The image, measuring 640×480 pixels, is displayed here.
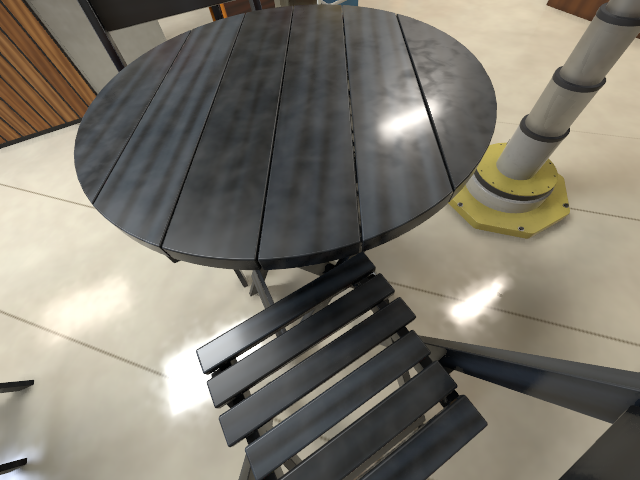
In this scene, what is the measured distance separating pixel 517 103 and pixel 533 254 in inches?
45.62

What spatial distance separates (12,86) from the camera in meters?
1.73

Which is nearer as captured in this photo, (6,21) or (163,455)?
(163,455)

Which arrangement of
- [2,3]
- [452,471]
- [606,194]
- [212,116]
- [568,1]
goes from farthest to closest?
[568,1] → [2,3] → [606,194] → [452,471] → [212,116]

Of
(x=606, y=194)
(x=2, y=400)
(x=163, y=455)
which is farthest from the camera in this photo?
(x=606, y=194)

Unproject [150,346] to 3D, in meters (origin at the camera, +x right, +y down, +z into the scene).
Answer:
(-0.696, 0.438, 1.137)

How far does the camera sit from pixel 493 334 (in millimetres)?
1070

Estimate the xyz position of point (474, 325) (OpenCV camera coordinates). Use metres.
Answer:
(0.610, 0.338, 1.093)

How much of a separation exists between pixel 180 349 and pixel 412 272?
3.370 feet

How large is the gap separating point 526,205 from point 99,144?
59.59 inches

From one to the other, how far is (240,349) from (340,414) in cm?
19.5

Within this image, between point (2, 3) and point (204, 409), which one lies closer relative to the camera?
point (204, 409)

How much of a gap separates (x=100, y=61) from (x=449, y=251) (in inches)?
97.66

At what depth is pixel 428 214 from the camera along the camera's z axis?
29.2 cm

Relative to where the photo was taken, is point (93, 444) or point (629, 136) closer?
point (93, 444)

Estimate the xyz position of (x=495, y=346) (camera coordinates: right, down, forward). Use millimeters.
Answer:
(664, 403, 1048)

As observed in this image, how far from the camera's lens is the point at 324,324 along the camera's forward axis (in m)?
0.49

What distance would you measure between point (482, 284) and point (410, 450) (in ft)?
3.19

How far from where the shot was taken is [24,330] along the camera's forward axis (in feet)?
3.98

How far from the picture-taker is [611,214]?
4.316 feet

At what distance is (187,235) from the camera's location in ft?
0.94

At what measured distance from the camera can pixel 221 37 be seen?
0.53 meters

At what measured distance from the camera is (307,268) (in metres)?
0.61
